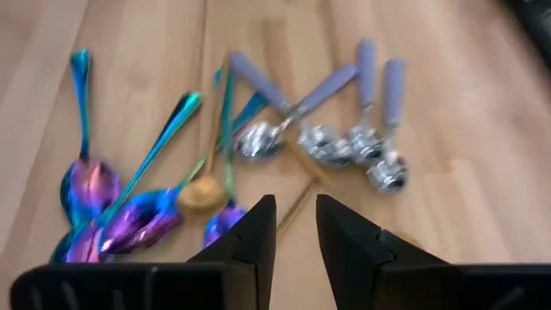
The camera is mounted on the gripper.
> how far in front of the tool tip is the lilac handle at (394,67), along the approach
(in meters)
Roughly 0.214 meters.
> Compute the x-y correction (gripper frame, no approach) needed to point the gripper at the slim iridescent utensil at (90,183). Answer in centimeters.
It's 14.8 centimeters to the left and 3.6 centimeters down in the gripper's frame.
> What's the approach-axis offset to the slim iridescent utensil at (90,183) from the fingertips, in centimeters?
9.2 centimeters more.
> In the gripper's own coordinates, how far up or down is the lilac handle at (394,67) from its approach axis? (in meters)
The gripper's vertical error to the lilac handle at (394,67), expressed in its own frame, is 0.042 meters up.
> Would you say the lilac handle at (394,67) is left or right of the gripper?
Hmm, right.
